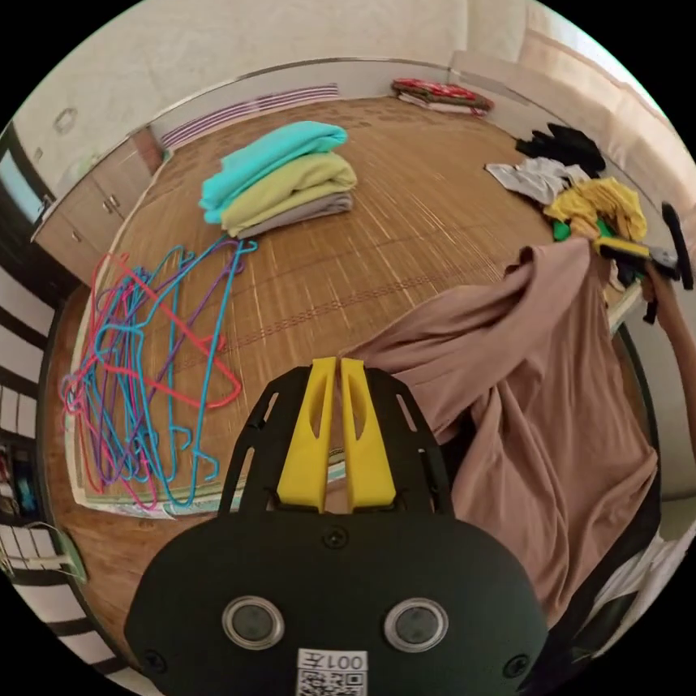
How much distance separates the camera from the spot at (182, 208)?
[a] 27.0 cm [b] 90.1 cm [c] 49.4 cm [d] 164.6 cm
c
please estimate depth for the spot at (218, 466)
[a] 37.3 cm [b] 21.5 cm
b
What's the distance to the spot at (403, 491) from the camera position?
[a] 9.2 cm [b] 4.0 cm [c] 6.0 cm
c
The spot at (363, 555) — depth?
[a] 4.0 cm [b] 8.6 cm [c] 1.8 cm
a
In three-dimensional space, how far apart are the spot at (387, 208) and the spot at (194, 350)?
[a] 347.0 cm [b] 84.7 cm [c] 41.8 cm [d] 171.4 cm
c
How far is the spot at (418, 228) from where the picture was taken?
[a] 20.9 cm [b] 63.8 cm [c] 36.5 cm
c
